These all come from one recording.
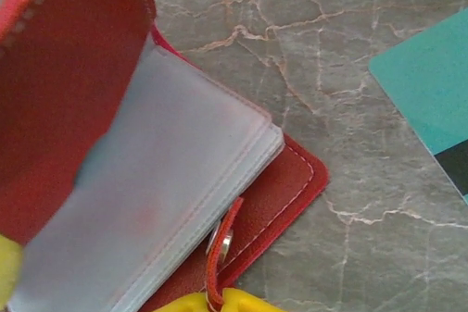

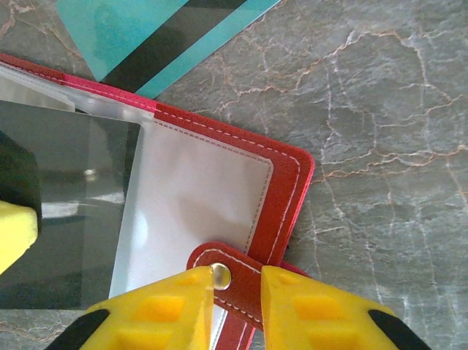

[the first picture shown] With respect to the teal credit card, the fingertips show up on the left side of the frame.
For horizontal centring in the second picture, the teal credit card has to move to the right.
